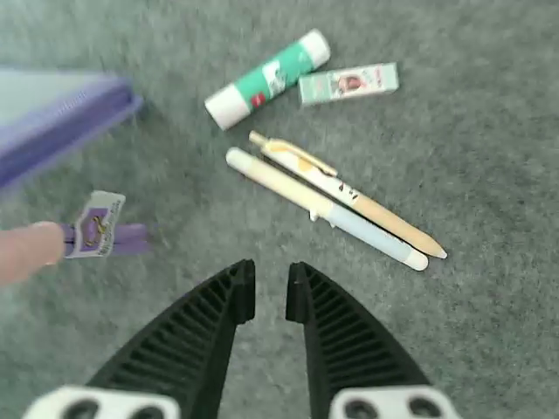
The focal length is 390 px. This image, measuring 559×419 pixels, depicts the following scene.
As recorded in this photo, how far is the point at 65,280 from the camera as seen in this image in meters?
0.253

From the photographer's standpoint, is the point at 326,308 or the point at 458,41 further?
the point at 458,41

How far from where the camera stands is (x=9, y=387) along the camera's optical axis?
0.250 metres

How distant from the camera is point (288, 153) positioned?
0.821 ft

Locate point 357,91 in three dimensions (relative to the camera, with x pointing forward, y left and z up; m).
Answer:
(0.246, -0.044, 0.074)

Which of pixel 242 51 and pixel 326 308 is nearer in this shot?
pixel 326 308

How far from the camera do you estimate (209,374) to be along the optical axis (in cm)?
8.8

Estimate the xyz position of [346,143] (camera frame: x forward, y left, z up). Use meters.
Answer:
(0.260, -0.039, 0.044)

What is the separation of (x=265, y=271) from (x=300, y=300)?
0.139 meters

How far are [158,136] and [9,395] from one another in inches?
7.56

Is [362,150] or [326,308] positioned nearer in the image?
[326,308]

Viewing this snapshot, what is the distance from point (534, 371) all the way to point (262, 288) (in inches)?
7.30

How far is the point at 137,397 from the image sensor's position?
7.4cm

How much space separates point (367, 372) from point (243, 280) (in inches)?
1.82

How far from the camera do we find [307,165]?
251 mm

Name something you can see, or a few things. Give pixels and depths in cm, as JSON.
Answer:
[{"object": "green-and-white glue stick", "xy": [266, 79], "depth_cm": 24.2}, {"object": "small green box", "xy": [348, 83], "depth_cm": 24.7}]

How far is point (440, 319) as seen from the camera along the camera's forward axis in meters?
0.257

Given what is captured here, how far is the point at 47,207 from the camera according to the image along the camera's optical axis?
25.5 centimetres
